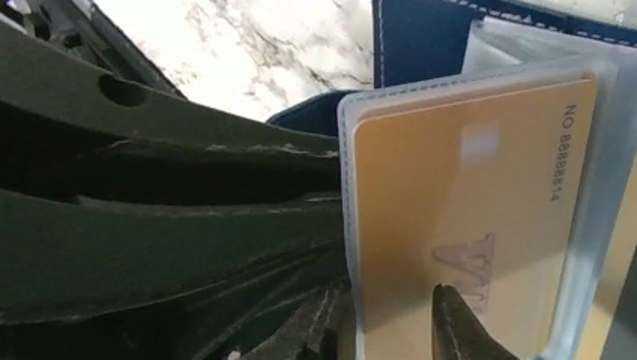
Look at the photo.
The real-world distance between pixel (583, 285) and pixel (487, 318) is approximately 1.0 inches.
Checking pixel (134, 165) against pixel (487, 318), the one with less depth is pixel (134, 165).
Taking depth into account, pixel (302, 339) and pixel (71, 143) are 2.2 inches apart.
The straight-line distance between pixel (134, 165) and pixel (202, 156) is 0.5 inches.
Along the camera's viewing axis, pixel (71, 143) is 5.0 inches out.
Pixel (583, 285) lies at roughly 6.0 inches from the camera.
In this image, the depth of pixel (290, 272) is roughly 5.8 inches.
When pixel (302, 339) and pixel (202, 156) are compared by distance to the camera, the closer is pixel (302, 339).
